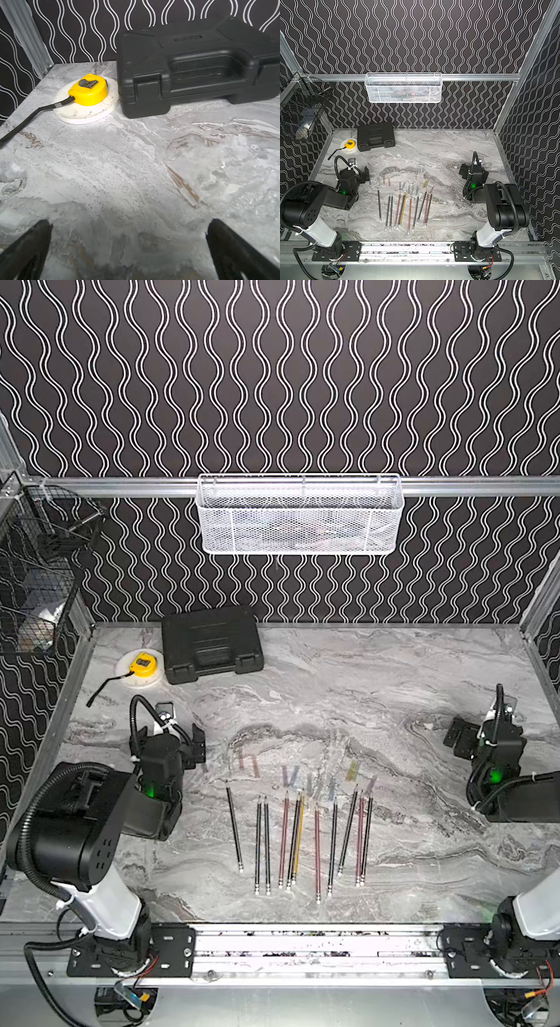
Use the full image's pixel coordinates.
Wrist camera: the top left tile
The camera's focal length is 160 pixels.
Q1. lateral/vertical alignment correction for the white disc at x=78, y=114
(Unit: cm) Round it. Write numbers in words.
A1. eight centimetres to the left / zero centimetres up

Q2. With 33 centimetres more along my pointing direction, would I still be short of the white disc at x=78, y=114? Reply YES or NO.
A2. NO

